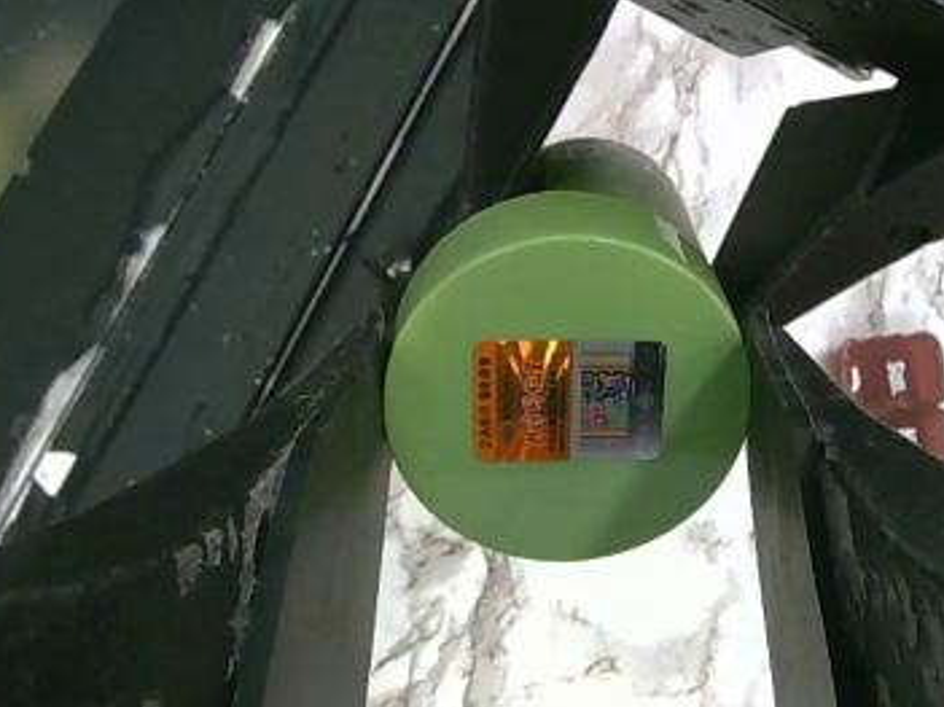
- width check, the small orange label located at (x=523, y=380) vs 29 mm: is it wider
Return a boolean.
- False
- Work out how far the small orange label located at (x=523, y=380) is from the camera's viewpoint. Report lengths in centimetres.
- 13.8 cm.
